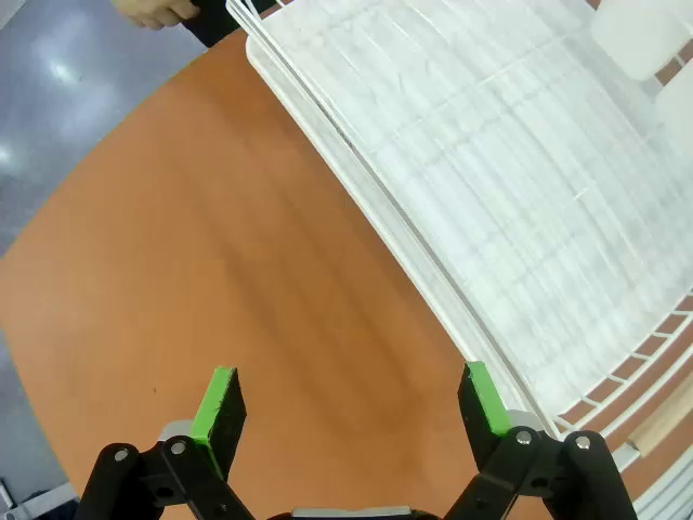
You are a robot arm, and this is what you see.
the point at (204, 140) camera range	13.3in
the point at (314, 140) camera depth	12.2in
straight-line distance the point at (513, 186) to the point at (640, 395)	8.2in
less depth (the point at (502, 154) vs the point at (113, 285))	the point at (502, 154)
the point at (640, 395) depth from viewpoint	9.9in
